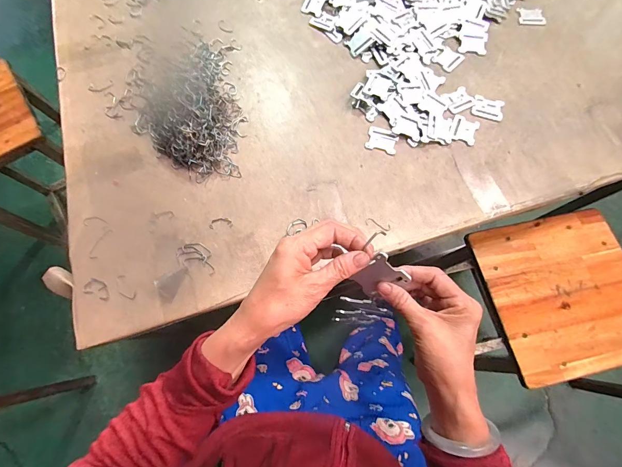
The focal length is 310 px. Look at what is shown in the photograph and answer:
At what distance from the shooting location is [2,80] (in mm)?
761

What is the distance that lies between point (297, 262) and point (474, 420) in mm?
207

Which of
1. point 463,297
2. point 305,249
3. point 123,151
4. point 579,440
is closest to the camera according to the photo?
point 305,249

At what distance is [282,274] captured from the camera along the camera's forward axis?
0.819 ft

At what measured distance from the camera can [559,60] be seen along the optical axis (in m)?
0.594

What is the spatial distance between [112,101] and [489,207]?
66.8 centimetres

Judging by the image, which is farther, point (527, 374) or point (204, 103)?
point (527, 374)

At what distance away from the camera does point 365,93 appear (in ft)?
1.777

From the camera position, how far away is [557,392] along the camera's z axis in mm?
1181

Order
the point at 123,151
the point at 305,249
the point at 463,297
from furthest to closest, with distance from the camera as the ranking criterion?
1. the point at 123,151
2. the point at 463,297
3. the point at 305,249

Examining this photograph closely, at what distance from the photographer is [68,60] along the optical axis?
1.866 feet

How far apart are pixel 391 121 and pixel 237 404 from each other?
509mm

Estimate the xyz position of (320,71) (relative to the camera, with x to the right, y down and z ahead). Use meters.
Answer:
(0.018, -0.306, 0.577)

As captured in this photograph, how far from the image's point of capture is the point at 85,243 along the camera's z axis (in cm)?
46.3

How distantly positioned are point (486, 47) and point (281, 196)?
48.6 centimetres

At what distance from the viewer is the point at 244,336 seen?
10.06 inches

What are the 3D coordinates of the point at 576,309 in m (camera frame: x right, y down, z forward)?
(0.505, 0.144, 0.614)

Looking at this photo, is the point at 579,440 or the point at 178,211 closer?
the point at 178,211

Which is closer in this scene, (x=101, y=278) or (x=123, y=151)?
(x=101, y=278)

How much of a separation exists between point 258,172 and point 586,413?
4.657 feet

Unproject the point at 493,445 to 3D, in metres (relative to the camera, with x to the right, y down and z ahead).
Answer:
(0.158, 0.183, 0.282)

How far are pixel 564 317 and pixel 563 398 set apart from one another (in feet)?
2.881

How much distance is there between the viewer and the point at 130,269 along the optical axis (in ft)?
1.506
